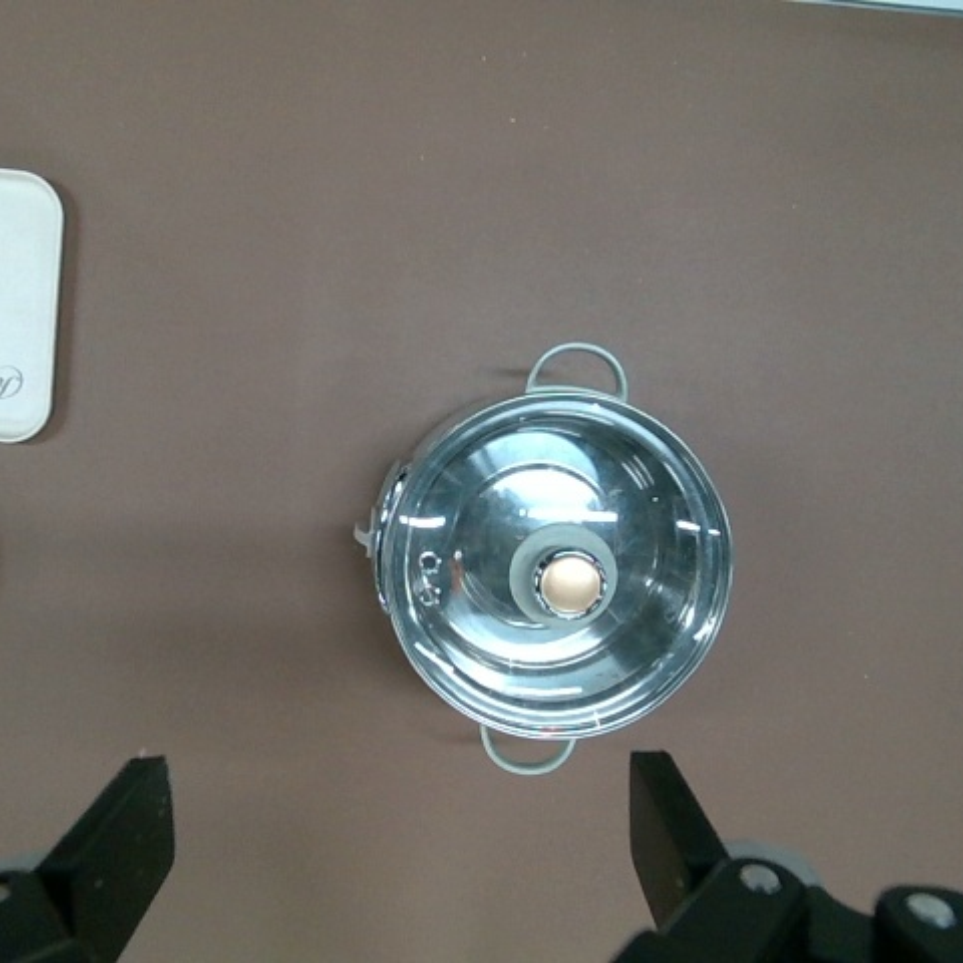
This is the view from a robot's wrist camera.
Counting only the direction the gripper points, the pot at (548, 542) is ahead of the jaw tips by 34.1 cm.
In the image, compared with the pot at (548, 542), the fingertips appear lower.
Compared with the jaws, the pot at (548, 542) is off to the right.
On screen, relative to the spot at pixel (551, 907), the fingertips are higher.
